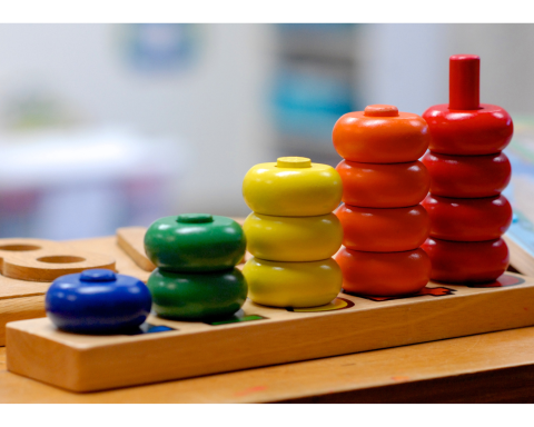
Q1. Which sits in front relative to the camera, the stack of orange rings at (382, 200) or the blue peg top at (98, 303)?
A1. The blue peg top.

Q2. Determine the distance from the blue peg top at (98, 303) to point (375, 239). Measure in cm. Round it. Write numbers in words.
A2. Twelve centimetres.

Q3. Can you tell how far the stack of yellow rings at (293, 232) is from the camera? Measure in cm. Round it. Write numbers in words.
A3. Thirty-nine centimetres.

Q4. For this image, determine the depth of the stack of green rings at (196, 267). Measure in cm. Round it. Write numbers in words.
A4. Thirty-eight centimetres.

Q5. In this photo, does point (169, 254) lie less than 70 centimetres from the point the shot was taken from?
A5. Yes.

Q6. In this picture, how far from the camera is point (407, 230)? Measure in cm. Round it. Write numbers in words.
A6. Forty-one centimetres.

